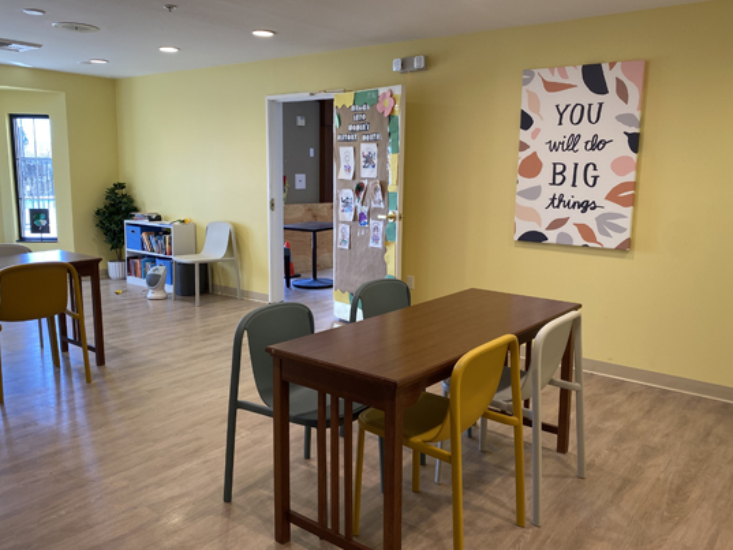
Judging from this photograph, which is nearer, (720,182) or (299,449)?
(299,449)

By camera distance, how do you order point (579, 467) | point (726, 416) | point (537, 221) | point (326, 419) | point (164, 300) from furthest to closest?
1. point (164, 300)
2. point (537, 221)
3. point (726, 416)
4. point (579, 467)
5. point (326, 419)

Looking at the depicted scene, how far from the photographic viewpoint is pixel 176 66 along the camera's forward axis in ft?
20.8

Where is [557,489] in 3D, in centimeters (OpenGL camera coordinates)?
(85, -96, -269)

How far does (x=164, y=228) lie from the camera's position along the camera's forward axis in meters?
6.88

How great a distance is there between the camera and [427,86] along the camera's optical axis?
4.86 metres

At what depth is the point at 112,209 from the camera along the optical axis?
7374mm

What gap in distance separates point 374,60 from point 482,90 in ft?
3.54

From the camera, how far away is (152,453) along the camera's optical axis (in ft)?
9.72

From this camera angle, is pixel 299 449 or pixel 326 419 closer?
pixel 326 419

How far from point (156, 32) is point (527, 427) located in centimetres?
400

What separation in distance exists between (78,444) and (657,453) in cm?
293

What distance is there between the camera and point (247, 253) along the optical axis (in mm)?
6434

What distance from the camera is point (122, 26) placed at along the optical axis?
458cm

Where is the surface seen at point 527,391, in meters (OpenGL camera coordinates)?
(0.66, -0.47, -2.46)

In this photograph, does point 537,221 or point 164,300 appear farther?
point 164,300

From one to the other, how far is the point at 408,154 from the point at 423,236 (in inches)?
27.5

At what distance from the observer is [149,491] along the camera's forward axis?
2613 millimetres

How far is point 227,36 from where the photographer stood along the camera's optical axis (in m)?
4.85

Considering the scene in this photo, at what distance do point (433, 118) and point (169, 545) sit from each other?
3698 mm

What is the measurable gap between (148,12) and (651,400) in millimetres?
4211

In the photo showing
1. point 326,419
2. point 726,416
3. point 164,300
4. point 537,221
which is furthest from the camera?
point 164,300

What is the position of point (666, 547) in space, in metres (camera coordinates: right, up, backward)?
(1.14, -1.03, -2.28)
